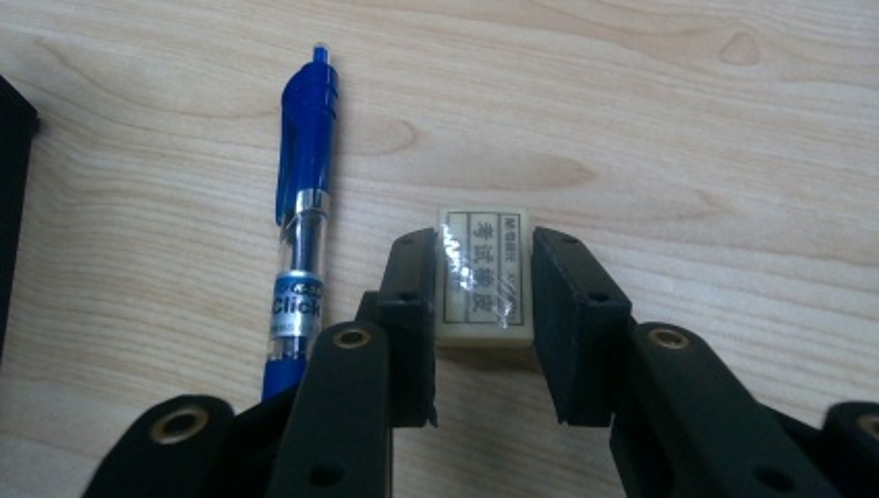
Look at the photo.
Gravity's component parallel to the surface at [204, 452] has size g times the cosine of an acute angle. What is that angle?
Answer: about 41 deg
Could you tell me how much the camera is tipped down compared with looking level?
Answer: about 67 deg
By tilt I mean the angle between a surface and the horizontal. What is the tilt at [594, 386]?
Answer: about 42 deg
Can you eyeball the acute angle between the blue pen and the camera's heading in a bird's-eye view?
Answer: about 2 deg
